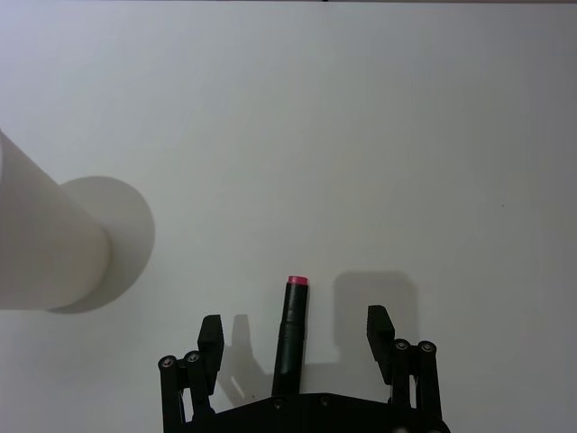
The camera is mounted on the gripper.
The spot at (125, 202) and the spot at (85, 23): which is further from the camera?
Answer: The spot at (85, 23).
Along the viewing direction, how far away is the red-tipped pen at (292, 312) in millimeters? Roughly is fine.
Answer: 219 mm.
Quick sanity check: the spot at (526, 81) more than 200 mm out from the camera? (yes/no)
Answer: Yes.
Work out how far the spot at (441, 140) is from the camera's viewpoint. (in millimeters) Roughly is fine.
Answer: 282 mm.
If you measured straight from the spot at (476, 205) to the red-tipped pen at (292, 312) with a ruler, what would you get in millimeters? Roughly is fine.
Answer: 161 mm.
